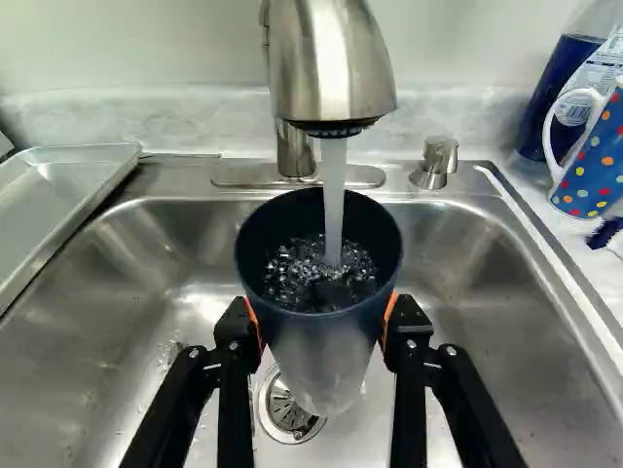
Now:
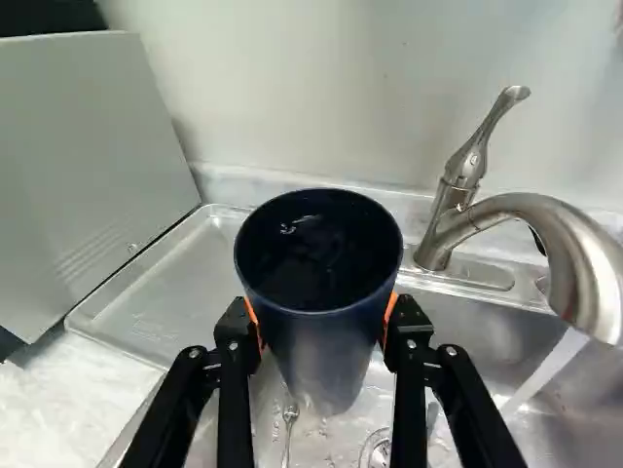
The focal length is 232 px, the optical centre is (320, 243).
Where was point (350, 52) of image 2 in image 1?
out of view
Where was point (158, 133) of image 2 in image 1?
out of view
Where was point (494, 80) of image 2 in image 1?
out of view
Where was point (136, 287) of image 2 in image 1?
out of view
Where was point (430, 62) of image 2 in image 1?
out of view
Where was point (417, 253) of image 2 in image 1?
[279, 165]
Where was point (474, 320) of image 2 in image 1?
hidden
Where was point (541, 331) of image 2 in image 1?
[415, 224]
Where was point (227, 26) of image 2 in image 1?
out of view
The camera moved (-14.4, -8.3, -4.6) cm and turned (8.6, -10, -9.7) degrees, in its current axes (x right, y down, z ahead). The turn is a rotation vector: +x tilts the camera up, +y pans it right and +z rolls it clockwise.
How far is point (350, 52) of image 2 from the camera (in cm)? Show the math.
Match in image 1: out of view, so can't triangulate
Depth by eye: about 33.4 cm
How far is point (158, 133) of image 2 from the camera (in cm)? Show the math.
Match in image 1: out of view, so can't triangulate
Depth by eye: about 38.8 cm
